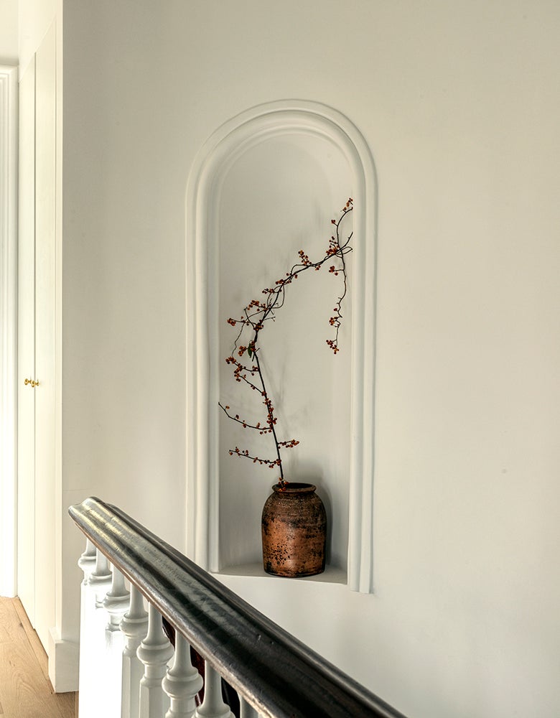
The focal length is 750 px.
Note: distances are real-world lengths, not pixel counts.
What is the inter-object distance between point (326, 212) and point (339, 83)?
55 cm

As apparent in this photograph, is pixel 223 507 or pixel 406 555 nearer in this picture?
pixel 406 555

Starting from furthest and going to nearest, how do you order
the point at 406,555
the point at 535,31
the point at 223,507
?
the point at 223,507 → the point at 406,555 → the point at 535,31

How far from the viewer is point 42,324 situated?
11.1 ft

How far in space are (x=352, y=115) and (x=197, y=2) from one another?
2.65 ft

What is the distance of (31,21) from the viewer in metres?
3.64

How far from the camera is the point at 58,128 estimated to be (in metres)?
3.00

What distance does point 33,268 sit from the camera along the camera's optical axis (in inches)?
143

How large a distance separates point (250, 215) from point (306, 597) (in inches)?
61.9

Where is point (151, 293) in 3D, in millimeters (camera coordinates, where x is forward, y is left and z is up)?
(3008, 515, 262)

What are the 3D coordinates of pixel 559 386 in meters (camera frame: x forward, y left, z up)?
(2.17, -0.81, -0.08)

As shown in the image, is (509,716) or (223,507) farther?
(223,507)

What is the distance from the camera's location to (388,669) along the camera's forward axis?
2668mm

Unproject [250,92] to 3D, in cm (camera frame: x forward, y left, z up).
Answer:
(290, 11, 102)

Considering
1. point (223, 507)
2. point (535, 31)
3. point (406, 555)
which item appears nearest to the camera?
point (535, 31)

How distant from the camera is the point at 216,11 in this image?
2928mm

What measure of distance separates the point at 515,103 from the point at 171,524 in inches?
78.4

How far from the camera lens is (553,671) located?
2.17 meters

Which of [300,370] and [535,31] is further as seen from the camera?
[300,370]

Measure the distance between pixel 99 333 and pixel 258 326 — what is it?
0.64 metres

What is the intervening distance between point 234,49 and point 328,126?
50 centimetres

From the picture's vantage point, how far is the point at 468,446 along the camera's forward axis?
2.42 m

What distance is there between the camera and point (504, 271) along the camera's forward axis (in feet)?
7.59
